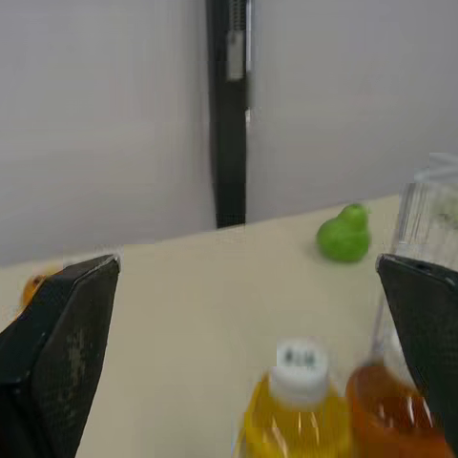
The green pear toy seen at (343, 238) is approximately 2.8 inches in width.
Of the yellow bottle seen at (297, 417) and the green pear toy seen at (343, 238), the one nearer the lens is the yellow bottle.
